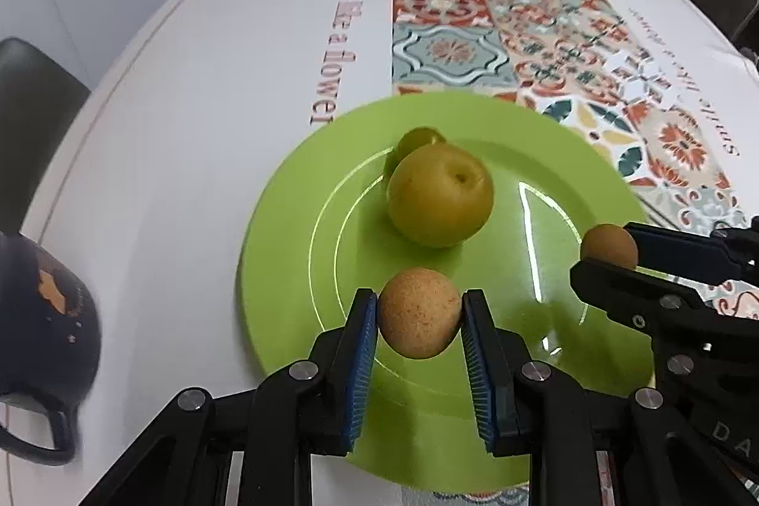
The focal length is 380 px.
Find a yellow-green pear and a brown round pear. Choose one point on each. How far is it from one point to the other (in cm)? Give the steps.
Yellow-green pear: pixel (440, 195), depth: about 15.7 cm
Brown round pear: pixel (419, 320), depth: about 10.6 cm
Difference across the image: about 3.9 cm
Depth difference = 15.7 - 10.6 = 5.1 cm
Straight-line distance = sqrt(difference across the image^2 + depth difference^2) = sqrt(3.9^2 + 5.1^2) = 6.4 cm
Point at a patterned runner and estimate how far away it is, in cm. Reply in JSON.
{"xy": [521, 19], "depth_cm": 34.4}
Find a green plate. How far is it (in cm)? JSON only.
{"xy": [301, 254], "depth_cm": 17.3}
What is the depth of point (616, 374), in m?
0.148
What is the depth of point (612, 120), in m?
0.270
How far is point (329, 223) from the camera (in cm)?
18.8
